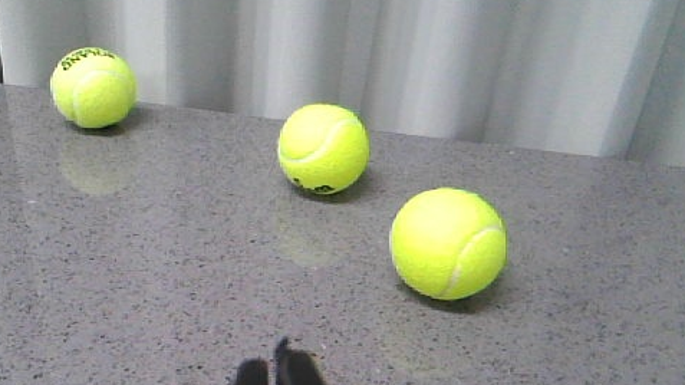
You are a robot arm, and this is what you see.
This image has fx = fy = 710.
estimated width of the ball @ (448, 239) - 0.065 m
